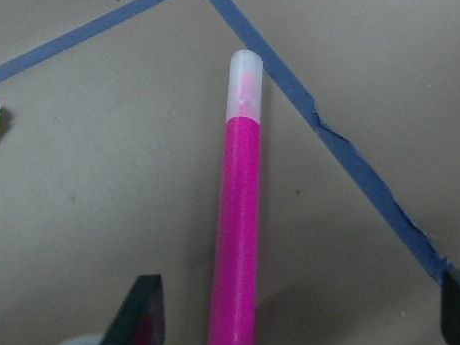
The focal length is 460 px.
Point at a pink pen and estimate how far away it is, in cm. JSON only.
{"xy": [230, 339], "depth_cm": 15.8}
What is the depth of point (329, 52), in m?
0.227
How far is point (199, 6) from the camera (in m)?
0.248
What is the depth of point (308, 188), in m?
0.193
